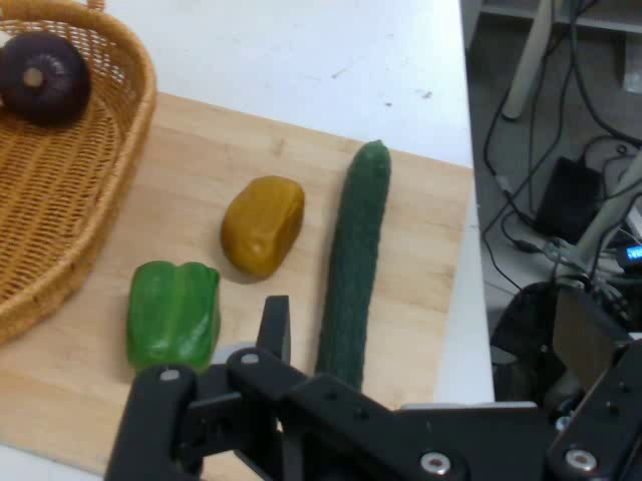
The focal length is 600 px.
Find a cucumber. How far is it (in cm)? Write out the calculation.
Location: (353, 264)
Edge pixels: (329, 260), (376, 266)
Size in the image = √((376 - 329)² + (266 - 260)²) = 47 px
Physical size ≈ 3.8 cm
Distance = focal length · physical size / size in the image = 600 · 3.8 / 47 = 48.5 cm
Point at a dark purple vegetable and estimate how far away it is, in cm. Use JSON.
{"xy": [43, 77], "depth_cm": 53.2}
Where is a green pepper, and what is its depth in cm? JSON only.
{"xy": [173, 314], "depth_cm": 41.7}
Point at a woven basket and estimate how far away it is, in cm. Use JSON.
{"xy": [69, 190], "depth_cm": 54.0}
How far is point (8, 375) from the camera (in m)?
0.447
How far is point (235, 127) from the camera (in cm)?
60.6
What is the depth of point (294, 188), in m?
0.509
